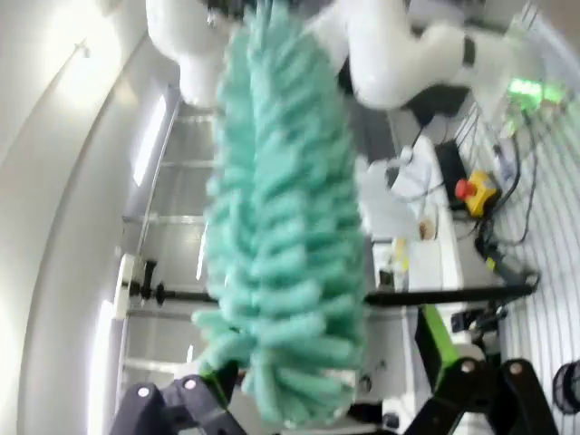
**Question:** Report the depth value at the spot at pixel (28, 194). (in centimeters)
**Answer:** I'd estimate 120.8 cm.

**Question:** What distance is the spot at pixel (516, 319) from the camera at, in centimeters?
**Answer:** About 44.9 cm from the camera.

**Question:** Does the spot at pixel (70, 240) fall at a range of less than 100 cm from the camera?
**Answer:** No

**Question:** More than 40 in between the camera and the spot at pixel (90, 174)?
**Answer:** Yes

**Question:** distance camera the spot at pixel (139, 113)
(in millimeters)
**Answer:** Depth: 1946 mm.

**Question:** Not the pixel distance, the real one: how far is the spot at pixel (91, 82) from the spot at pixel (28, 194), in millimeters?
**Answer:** My estimate is 769 mm.

